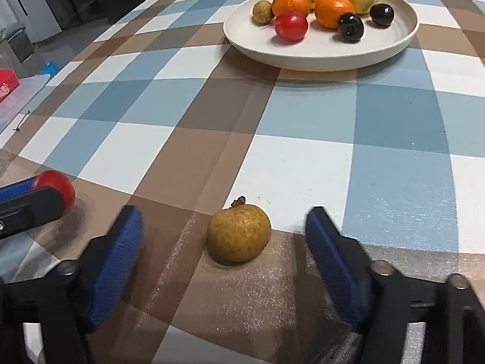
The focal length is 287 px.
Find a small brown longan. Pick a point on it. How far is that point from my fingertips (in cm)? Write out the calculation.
Where the fingertips would meet: pixel (225, 219), depth ≈ 12.9 cm
Small brown longan: pixel (239, 233), depth ≈ 11.9 cm
Ahead = object depth − fingertip depth = 11.9 − 12.9 = -1.0 cm
Right of the fingertips ≈ 0.6 cm
Down from the fingertips ≈ 0.4 cm
Total distance = √(ahead² + right² + down²) = √((-1.0)² + 0.6² + 0.4²) = 1.2 cm
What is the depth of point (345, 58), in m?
0.184
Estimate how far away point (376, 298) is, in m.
0.062
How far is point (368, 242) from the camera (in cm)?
11.9
